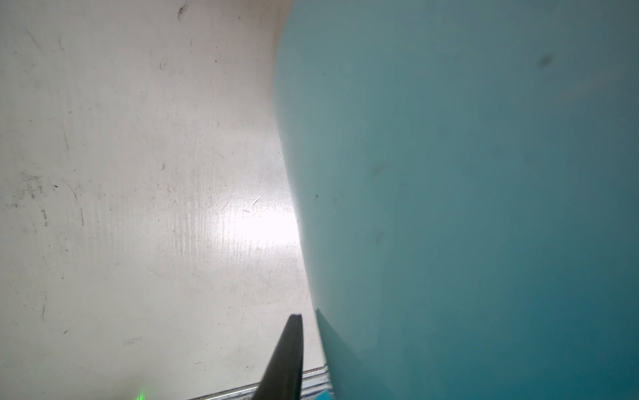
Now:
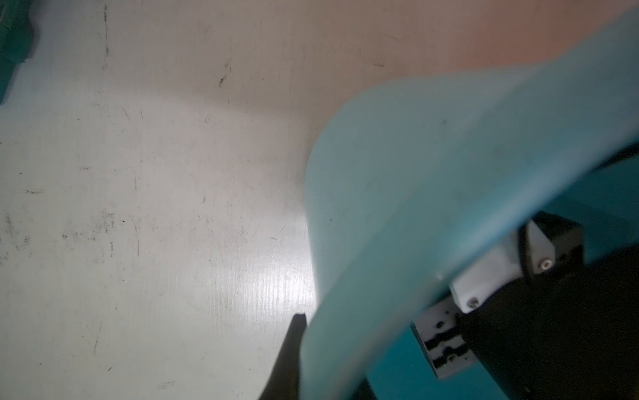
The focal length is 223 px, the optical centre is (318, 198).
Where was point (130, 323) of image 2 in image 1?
[83, 291]
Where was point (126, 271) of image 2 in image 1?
[69, 241]
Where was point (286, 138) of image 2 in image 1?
[265, 101]
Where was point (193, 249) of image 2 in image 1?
[153, 219]
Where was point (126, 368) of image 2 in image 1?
[85, 330]
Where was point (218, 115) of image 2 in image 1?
[177, 61]
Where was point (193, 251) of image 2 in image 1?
[154, 221]
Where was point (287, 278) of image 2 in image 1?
[259, 248]
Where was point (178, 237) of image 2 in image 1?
[134, 206]
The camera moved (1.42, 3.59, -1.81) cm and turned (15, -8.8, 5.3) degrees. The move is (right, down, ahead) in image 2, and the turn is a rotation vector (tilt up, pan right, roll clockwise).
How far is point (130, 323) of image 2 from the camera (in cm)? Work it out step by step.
In image 1: (83, 291)
Lens distortion: small, but non-square pixels can throw off triangulation
Depth by eye: about 22.4 cm
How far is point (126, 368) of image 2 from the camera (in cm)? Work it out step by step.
In image 1: (85, 330)
Lens distortion: small, but non-square pixels can throw off triangulation
Depth by eye: about 23.0 cm
